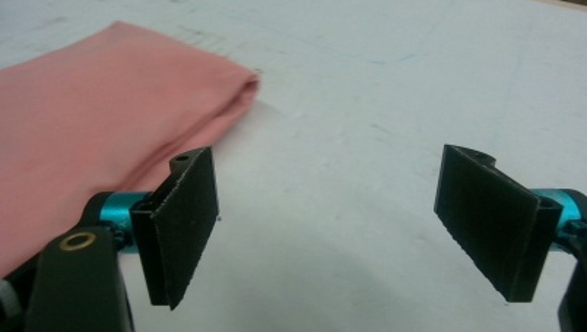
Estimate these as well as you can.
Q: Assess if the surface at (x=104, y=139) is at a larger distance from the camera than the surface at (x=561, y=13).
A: nope
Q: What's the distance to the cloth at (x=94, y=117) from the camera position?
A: 6.3 in
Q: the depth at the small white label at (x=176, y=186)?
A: not found
